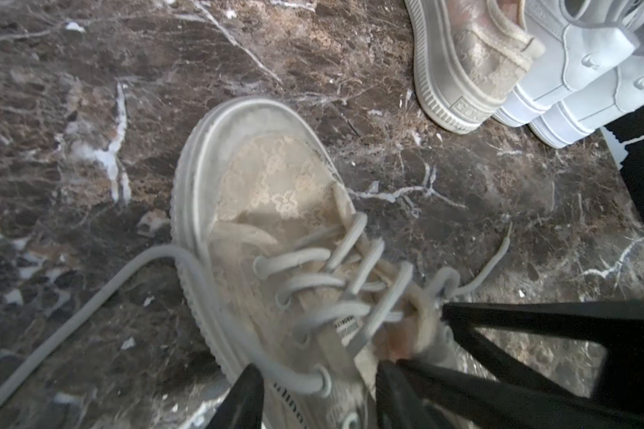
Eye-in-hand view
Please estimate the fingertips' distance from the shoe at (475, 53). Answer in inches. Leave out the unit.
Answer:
10.2
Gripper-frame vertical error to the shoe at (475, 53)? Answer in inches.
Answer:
up by 3.7
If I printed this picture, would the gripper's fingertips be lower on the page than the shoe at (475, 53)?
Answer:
yes
